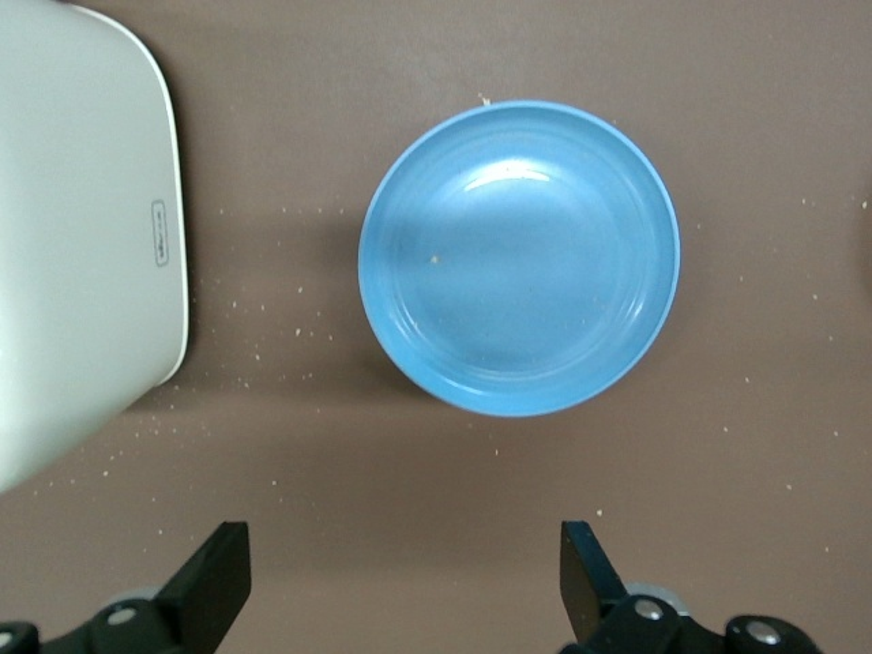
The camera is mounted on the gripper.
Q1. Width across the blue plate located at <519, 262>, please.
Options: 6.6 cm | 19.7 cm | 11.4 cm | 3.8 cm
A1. 19.7 cm

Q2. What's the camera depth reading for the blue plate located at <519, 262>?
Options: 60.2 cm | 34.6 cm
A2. 34.6 cm

